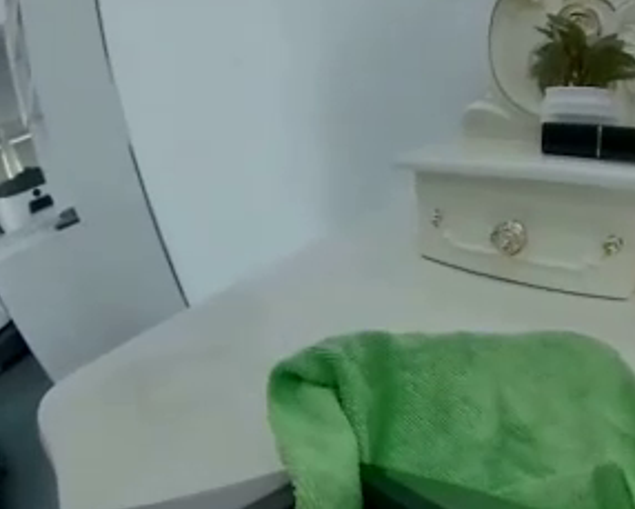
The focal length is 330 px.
1. Let me know whether the point at x=232, y=345 is farther from the camera than 10 cm. Format: JSON
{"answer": true}
2. Which is nearer to the camera, would you say: the point at x=196, y=467 or the point at x=249, y=14? Format: JSON
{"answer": "point at x=196, y=467"}
3. As seen in the photo, which lies farther from the camera: the point at x=529, y=247 or the point at x=87, y=163? Format: JSON
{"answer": "point at x=87, y=163"}
